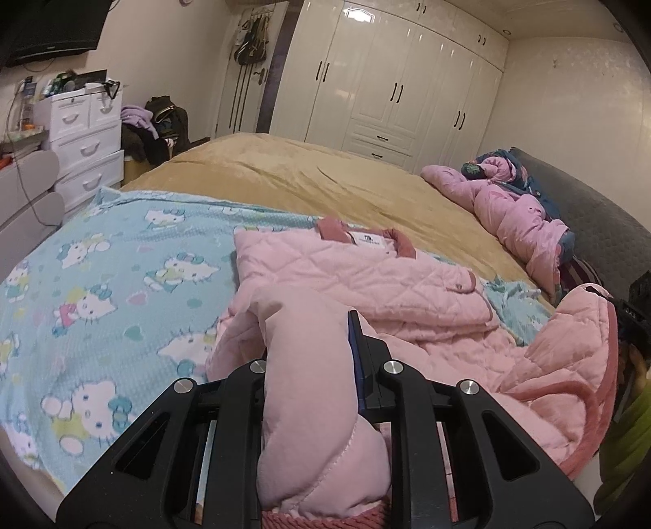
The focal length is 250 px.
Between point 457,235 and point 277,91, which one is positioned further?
point 277,91

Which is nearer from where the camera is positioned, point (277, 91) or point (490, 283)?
point (490, 283)

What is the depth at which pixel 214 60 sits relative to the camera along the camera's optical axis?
2111 millimetres

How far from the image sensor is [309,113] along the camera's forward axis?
2.268 m

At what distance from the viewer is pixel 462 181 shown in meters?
1.414

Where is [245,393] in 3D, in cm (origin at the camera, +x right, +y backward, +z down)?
(-2.5, -6.7, 4.1)

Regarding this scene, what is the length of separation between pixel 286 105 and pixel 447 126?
5.809 feet

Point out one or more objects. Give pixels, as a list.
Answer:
- cat-print blanket (102, 261)

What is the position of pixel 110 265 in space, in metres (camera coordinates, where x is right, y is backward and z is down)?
(-0.366, -0.309, 0.011)

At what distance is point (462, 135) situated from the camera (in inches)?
91.29

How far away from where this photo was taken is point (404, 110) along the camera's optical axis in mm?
2217

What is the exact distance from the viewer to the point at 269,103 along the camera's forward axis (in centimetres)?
226.4

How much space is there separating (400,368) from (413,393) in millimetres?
13

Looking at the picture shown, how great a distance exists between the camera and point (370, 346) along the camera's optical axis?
0.096 m

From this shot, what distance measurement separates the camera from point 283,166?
0.987 meters

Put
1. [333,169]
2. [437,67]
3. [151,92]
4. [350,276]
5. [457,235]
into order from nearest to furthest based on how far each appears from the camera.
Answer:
[350,276], [457,235], [333,169], [151,92], [437,67]

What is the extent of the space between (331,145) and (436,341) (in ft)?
8.216

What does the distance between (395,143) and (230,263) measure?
8.389 feet
